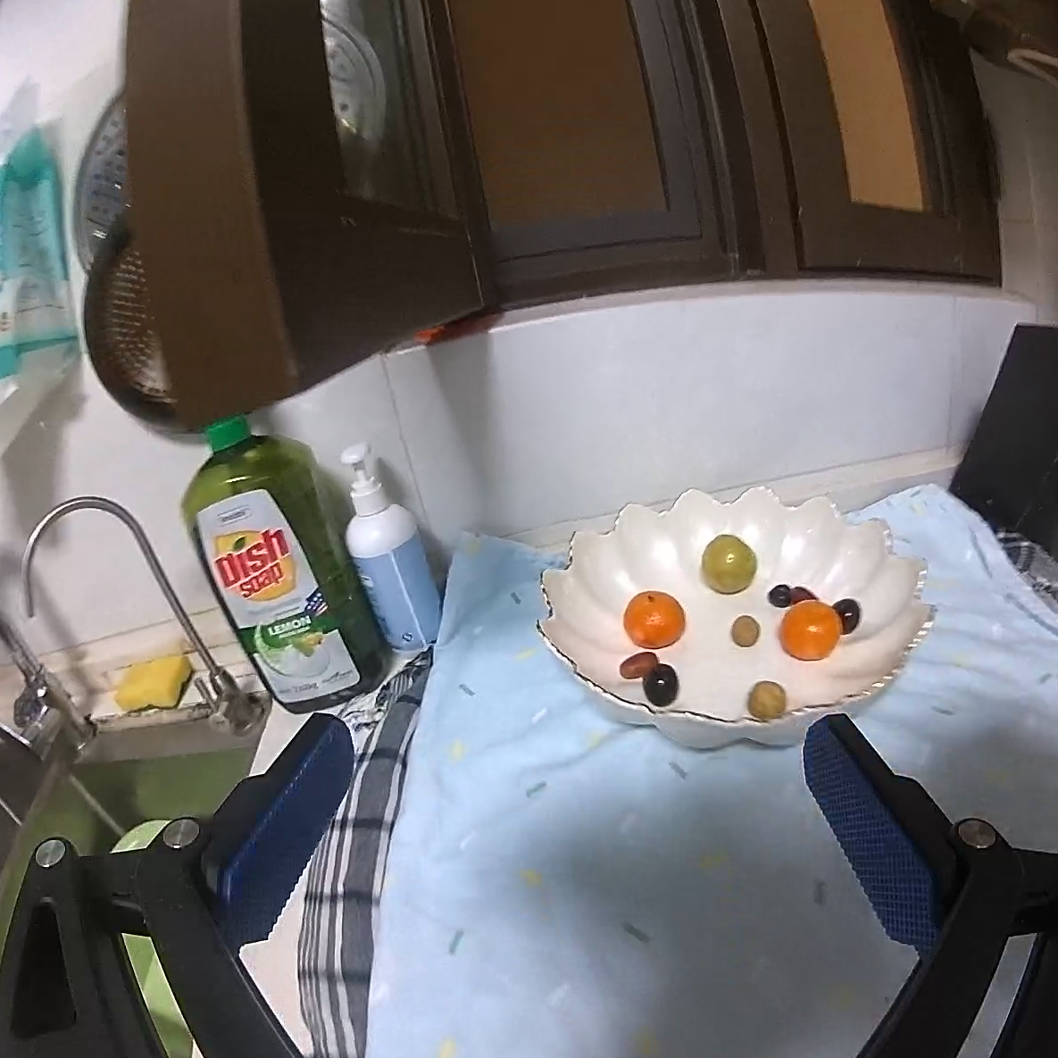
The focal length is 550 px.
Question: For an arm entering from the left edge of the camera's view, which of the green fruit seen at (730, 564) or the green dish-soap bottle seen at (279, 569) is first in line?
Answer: the green dish-soap bottle

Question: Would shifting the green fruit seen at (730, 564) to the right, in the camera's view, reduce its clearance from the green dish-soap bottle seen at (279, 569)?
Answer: no

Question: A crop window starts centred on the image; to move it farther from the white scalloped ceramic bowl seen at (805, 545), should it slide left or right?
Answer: left

